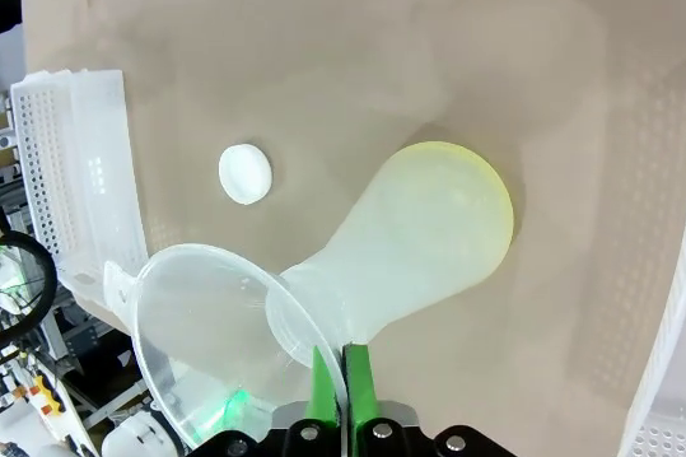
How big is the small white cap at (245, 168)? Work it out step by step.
Real size ≈ 5.5 cm
Edges: (245, 144), (245, 204)
Size in pixels = 204 - 144 = 60 px
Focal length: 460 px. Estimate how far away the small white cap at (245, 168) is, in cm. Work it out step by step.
Depth = focal length × real size / size in pixels = 460 × 5.5 / 60 = 42.2 cm
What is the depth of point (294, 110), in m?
0.356
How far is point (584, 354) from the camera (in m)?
0.292
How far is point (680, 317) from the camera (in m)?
0.182
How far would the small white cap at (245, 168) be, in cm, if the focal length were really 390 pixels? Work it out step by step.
Depth = focal length × real size / size in pixels = 390 × 5.5 / 60 = 35.8 cm
